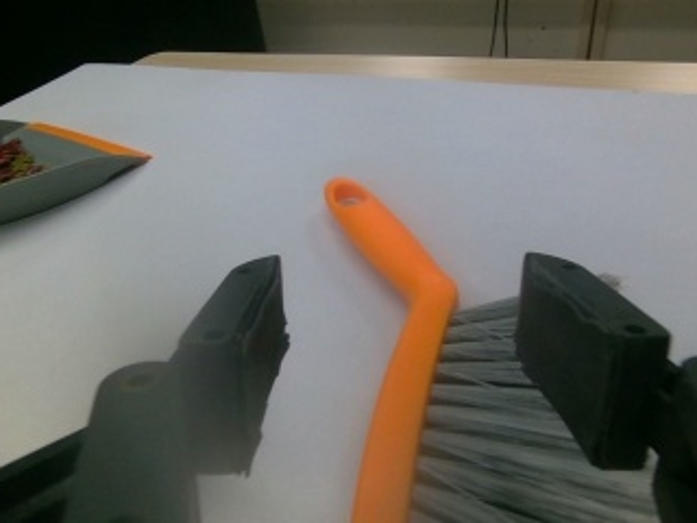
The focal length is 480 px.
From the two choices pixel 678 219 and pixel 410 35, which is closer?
pixel 678 219

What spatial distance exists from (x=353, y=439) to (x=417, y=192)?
144mm

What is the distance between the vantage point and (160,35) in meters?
1.049

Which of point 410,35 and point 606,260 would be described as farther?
point 410,35

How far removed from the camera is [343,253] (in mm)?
231

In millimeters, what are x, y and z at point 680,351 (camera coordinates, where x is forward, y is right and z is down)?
(160, 115, 31)

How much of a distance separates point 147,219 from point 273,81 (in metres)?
0.200

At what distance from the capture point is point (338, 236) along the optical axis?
0.794 feet

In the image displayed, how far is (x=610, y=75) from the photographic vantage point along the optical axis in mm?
367

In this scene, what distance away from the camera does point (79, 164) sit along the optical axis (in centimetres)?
32.0

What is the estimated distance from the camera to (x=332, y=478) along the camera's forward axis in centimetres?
15.0

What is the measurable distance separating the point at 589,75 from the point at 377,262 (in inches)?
11.20

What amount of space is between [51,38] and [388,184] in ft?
2.908

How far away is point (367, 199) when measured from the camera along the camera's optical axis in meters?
0.248

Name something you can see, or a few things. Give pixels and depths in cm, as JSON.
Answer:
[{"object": "grey bristles", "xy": [510, 434], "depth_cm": 13.8}]

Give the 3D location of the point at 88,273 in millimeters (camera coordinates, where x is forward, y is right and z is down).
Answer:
(257, -140, 6)

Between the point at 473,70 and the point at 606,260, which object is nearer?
the point at 606,260

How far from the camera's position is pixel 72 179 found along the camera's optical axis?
0.320 meters
